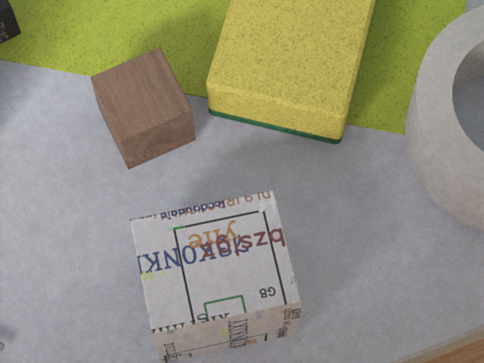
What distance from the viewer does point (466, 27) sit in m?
0.60

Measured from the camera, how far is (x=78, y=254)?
2.011 feet

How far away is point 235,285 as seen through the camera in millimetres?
543

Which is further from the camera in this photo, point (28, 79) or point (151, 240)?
point (28, 79)

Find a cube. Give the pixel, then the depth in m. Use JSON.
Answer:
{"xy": [144, 107], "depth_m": 0.599}

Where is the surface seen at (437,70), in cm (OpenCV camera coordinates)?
(9.7, -5.5, 59.6)

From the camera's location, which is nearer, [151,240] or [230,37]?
[151,240]

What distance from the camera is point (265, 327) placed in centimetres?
56.9

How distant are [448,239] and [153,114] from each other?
6.46 inches

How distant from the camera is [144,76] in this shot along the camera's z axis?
1.986 feet

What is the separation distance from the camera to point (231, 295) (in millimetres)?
542

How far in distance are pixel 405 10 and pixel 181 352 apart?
23.0cm

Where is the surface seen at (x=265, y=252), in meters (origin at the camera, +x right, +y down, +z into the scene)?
(0.011, 0.033, 0.549)

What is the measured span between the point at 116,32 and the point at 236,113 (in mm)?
87

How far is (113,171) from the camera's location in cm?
63.0

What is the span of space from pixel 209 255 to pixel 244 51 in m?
0.12

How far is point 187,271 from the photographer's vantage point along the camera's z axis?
1.790 feet

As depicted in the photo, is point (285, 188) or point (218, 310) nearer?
point (218, 310)
